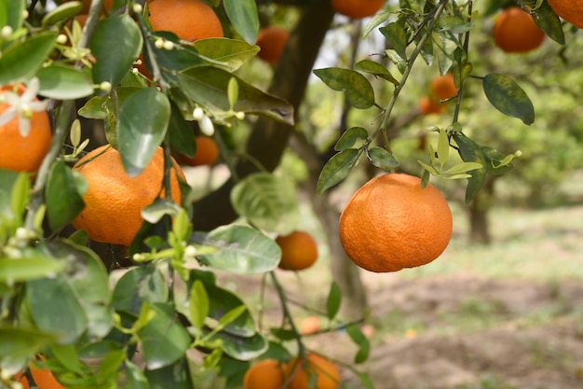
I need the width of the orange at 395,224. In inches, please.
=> 3.2 inches
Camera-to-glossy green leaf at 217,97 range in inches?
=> 24.4 inches
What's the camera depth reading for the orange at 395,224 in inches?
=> 28.8 inches
